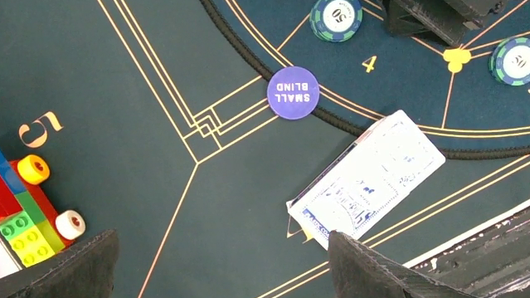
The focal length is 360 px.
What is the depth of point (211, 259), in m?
0.364
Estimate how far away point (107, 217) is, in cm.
36.3
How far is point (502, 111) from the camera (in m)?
0.321
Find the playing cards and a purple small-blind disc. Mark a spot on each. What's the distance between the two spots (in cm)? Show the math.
Playing cards: at (366, 181), depth ≈ 32.1 cm
Purple small-blind disc: at (294, 92), depth ≈ 32.3 cm
Offset in the image plane ≈ 10.3 cm
Depth offset = 32.3 - 32.1 = 0.2 cm
Total distance = √(offset in the image plane² + depth offset²) = √(10.3² + 0.2²) = 10.3 cm
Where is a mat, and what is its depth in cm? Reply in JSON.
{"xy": [158, 100], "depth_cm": 34.0}
